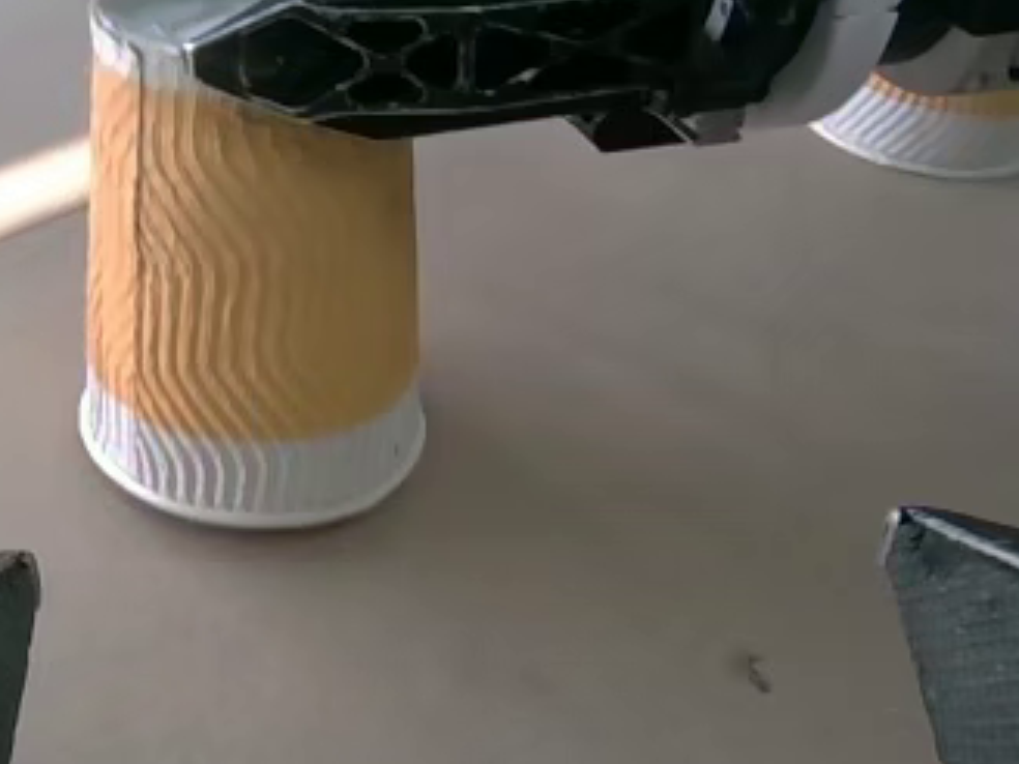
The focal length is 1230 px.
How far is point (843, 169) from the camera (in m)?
0.361
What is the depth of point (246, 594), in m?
0.223
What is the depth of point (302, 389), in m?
0.226
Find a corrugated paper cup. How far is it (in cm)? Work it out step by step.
Location: (250, 402)
Opposite edges: (91, 248), (414, 248)
Apparent size = 414 − 91 = 323 px
Actual size ≈ 5.9 cm
Depth = focal length × actual size / apparent size = 1230 × 5.9 / 323 = 22.5 cm
